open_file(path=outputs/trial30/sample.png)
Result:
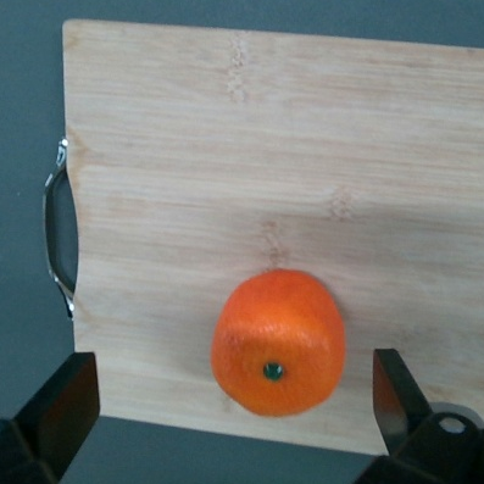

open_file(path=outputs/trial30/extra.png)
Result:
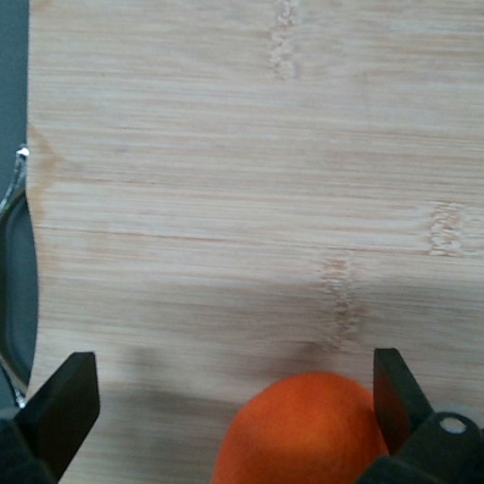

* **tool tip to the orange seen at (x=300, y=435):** 0.035 m
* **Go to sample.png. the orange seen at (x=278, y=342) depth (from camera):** 0.219 m
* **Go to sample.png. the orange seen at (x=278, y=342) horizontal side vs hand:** right
